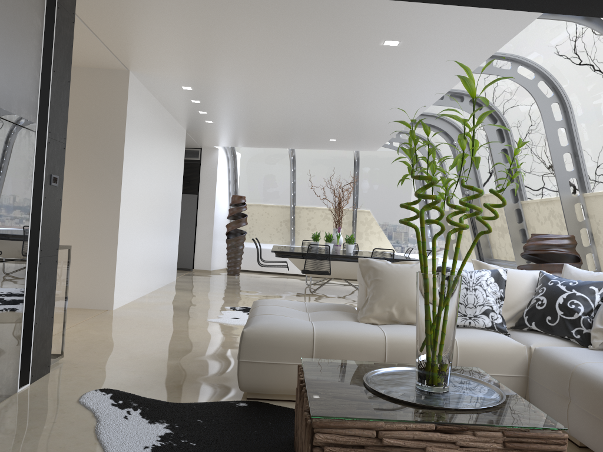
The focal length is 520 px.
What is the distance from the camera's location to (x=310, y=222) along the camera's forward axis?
13006 millimetres

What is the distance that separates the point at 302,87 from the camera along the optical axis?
21.5 feet

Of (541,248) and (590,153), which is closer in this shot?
(541,248)

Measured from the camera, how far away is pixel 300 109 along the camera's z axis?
773 cm

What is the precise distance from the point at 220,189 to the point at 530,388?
9.93m

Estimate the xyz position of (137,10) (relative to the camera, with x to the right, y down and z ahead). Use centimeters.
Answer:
(-141, -186, 450)

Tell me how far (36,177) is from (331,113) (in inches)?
207

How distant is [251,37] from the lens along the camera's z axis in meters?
4.97

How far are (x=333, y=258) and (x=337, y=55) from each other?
3.91 meters

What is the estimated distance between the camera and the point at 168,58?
576 centimetres

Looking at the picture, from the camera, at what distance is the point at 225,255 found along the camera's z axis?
13.0 m

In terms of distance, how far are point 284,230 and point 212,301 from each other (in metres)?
5.75

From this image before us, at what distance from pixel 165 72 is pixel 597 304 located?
5.15 m

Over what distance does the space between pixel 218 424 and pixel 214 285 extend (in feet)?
22.4

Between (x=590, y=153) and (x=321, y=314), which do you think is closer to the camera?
(x=321, y=314)

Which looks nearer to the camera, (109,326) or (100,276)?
(109,326)

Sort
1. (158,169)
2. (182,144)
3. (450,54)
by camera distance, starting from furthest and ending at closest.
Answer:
(182,144)
(158,169)
(450,54)

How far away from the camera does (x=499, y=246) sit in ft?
28.2

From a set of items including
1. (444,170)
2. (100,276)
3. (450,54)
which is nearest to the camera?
(444,170)

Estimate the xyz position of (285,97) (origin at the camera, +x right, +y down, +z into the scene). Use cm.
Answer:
(-21, -175, 713)

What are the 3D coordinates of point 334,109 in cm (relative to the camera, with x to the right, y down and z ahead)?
(48, -170, 759)

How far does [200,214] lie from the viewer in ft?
40.1

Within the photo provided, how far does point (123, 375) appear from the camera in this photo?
12.1 ft
